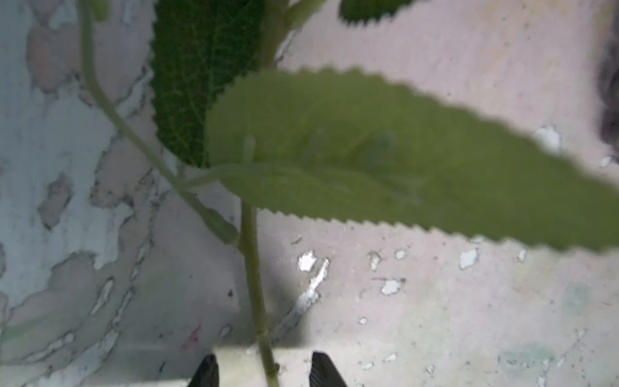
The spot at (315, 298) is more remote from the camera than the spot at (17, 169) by 4 centimeters.
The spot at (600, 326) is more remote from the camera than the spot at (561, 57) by 6 centimeters.
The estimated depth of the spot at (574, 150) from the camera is 12 centimeters.
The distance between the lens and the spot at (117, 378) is 8 centimeters.
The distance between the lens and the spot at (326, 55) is 8 centimeters.
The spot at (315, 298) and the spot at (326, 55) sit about 7 centimeters from each other.
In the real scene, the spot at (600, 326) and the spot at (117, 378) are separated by 21 centimeters, point to point.
